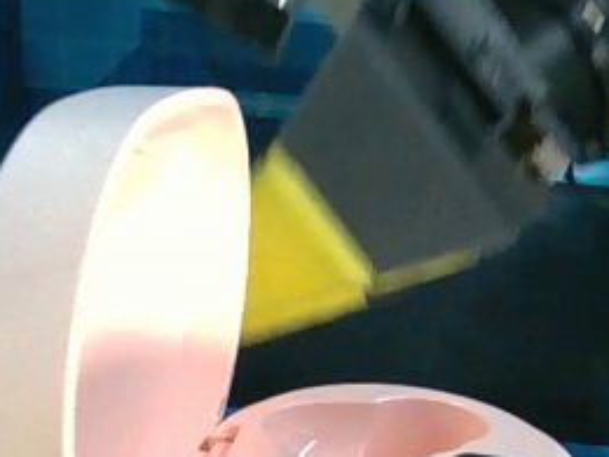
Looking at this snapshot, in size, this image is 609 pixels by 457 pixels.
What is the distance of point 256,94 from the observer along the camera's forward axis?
2.232ft

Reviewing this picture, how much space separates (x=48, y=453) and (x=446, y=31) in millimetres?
162

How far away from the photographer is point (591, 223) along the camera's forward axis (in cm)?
66.8

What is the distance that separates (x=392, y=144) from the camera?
19.5cm

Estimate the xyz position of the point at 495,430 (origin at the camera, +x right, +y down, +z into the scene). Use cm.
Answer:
(1.8, 1.9, 8.6)

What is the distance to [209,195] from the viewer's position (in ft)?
0.344

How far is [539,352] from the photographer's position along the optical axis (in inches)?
27.29

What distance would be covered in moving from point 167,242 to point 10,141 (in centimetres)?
64.7

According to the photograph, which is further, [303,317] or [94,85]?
[94,85]

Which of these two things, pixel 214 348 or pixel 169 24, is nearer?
pixel 214 348

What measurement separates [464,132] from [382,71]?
0.076 ft

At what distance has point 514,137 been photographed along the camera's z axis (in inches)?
8.34

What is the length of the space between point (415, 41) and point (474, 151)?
29mm

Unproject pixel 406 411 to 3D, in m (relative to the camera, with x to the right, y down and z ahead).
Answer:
(0.010, 0.018, 0.089)

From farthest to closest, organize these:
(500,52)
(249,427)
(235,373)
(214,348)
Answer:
1. (235,373)
2. (500,52)
3. (214,348)
4. (249,427)

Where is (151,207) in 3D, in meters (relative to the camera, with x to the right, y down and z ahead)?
(-0.016, -0.002, 0.098)

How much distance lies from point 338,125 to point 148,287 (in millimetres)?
101

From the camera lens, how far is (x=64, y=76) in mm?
696

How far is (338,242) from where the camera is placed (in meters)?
0.190

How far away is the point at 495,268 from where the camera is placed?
26.90 inches

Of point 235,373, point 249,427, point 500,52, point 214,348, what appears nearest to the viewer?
point 249,427

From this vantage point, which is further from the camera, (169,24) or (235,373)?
(235,373)

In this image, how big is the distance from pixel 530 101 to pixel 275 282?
2.93 inches
